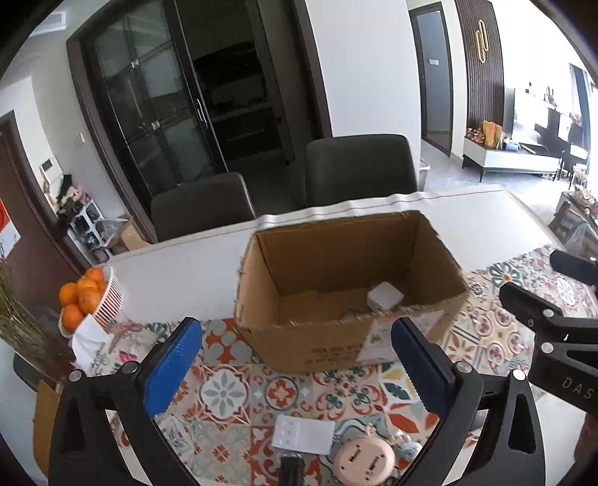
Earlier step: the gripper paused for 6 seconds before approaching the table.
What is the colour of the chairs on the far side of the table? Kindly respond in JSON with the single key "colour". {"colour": "black"}
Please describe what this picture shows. The picture shows a dining table with a patterned covering, on which various household items rest, with black gripper arms in the foreground and a living area in the background.
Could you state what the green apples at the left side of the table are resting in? The fruits at the left are orange rather than green apples, and they rest in a red and white container.
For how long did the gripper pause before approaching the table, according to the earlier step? 6 seconds
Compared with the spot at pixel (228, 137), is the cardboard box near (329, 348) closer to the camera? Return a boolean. true
